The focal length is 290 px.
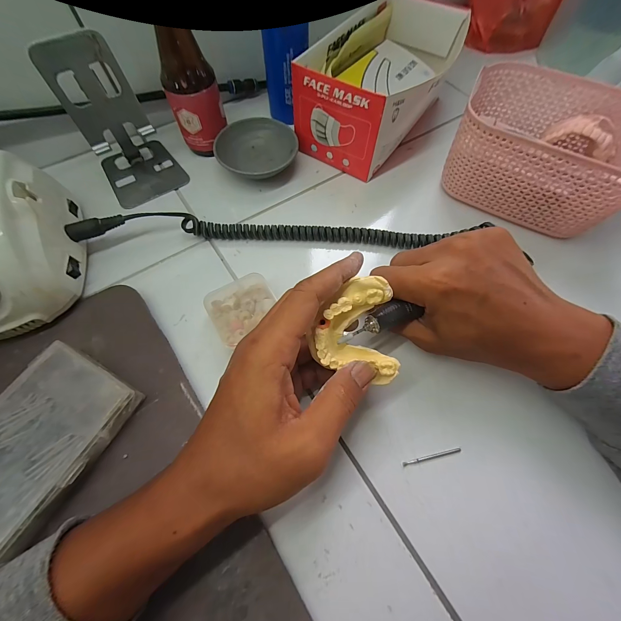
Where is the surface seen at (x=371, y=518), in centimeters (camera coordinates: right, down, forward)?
(4.2, 14.2, 19.7)

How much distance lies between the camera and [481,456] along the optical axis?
0.21 metres

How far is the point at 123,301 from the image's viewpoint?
0.25 m

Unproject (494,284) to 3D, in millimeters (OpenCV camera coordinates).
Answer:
(120, -17, 187)

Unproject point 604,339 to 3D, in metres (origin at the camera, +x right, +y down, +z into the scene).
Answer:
(0.185, 0.018, 0.180)

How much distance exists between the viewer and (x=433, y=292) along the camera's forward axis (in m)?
0.19

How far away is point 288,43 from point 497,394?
0.39 meters

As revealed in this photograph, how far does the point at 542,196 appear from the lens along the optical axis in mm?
262

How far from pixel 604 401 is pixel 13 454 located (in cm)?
38.1

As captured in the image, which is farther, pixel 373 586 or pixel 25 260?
pixel 25 260

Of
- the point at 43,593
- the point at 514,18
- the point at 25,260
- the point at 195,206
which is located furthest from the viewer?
the point at 514,18

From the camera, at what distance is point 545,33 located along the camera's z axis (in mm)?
429

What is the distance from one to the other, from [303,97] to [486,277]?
248mm

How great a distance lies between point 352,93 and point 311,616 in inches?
15.46

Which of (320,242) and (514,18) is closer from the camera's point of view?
(320,242)

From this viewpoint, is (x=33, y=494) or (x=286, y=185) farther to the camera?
(x=286, y=185)

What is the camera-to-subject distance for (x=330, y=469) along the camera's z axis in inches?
8.21

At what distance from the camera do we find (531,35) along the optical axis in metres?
0.43

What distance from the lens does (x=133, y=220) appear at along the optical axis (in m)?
0.27

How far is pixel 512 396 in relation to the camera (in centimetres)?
22.7

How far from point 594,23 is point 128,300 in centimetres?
72.2

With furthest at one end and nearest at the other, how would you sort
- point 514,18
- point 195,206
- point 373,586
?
point 514,18 > point 195,206 > point 373,586

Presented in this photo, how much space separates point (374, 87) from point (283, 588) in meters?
0.46
